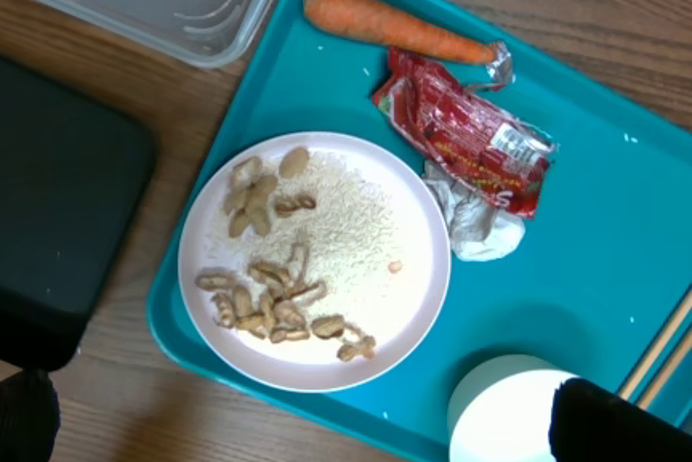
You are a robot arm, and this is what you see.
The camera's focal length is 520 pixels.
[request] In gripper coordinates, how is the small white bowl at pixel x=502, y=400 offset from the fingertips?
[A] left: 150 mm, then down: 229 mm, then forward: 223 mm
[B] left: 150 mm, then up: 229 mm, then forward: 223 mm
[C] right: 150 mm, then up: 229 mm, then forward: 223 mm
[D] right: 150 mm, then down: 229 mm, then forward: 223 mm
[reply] D
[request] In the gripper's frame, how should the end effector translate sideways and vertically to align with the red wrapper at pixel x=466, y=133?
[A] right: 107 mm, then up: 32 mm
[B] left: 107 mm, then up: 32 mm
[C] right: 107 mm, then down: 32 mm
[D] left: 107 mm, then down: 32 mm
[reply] C
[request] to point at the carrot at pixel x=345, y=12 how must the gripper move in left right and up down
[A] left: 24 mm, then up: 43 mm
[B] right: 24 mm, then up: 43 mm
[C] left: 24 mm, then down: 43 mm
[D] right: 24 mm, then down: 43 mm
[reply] B
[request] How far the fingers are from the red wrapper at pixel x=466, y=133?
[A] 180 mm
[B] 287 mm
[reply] B
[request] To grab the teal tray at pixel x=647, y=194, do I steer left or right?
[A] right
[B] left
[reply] A
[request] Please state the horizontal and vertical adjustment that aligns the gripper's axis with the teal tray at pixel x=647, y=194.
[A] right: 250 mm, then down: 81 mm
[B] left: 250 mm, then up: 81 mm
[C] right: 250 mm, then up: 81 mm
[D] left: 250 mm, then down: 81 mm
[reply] A
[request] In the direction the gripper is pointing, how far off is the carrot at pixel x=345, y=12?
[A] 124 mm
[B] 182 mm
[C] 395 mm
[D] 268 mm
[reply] D
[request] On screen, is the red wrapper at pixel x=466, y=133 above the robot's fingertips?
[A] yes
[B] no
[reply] A
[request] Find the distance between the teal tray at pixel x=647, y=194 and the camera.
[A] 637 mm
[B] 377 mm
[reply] B
